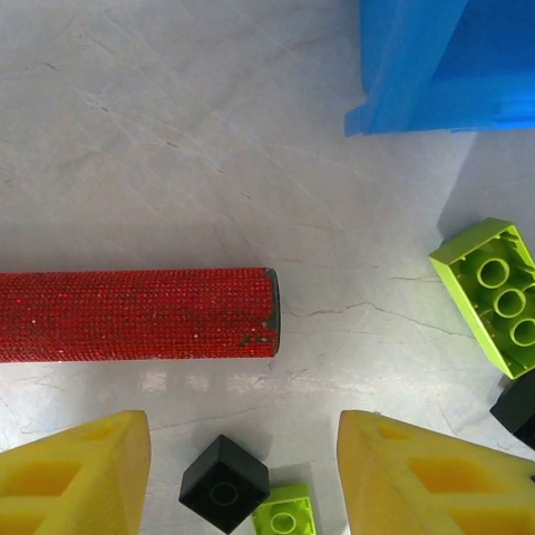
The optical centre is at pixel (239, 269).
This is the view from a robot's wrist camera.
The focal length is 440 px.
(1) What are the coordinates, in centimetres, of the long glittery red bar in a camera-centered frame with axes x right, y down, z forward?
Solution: (-1.8, 1.7, 17.3)
